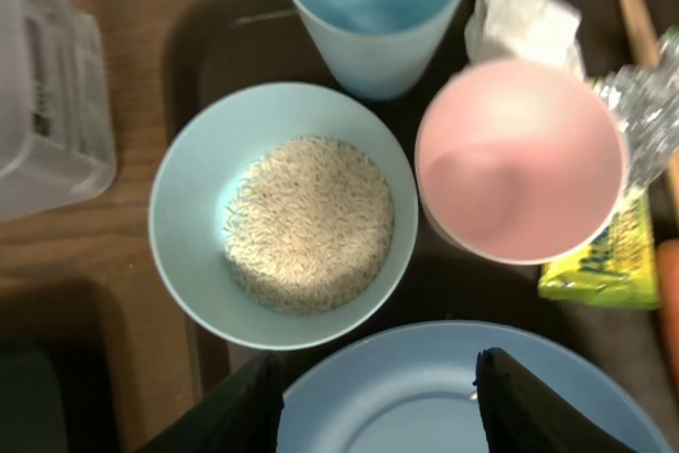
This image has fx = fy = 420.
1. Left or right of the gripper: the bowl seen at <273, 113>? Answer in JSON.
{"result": "left"}
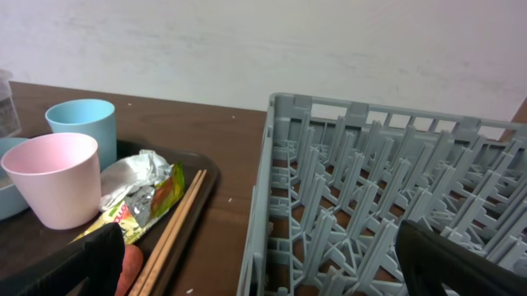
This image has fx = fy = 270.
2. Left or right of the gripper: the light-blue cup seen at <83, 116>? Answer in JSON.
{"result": "left"}
